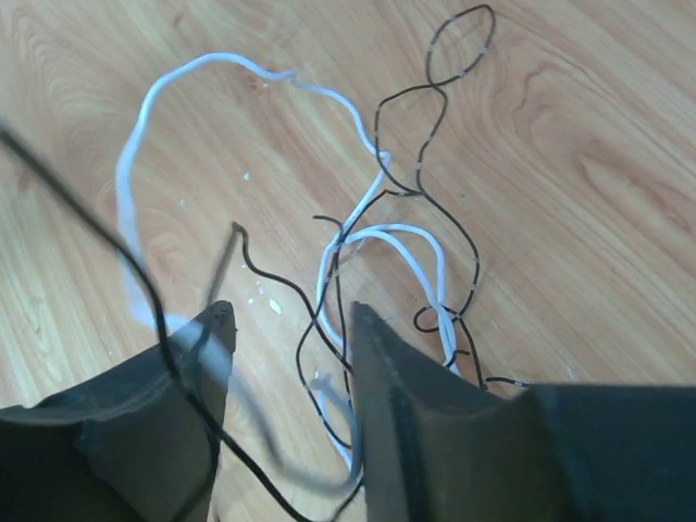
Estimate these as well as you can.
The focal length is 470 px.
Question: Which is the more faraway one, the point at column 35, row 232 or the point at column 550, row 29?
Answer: The point at column 35, row 232 is further away.

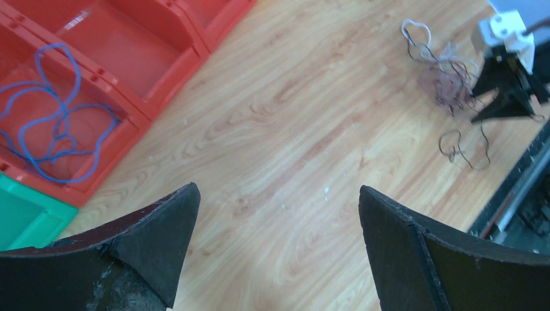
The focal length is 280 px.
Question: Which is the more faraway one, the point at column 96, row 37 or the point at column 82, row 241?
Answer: The point at column 96, row 37 is further away.

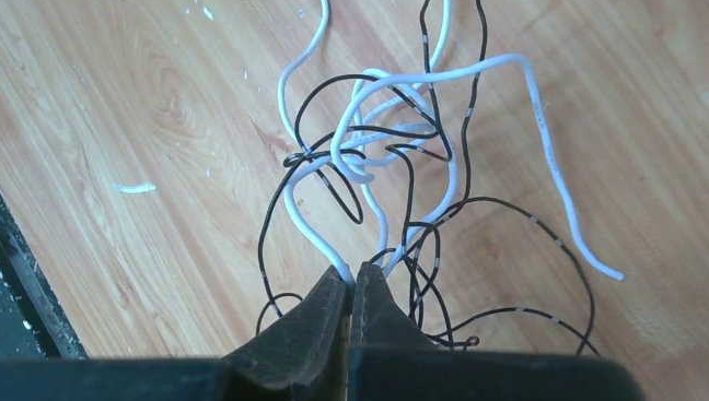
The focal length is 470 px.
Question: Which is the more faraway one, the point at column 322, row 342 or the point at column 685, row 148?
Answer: The point at column 685, row 148 is further away.

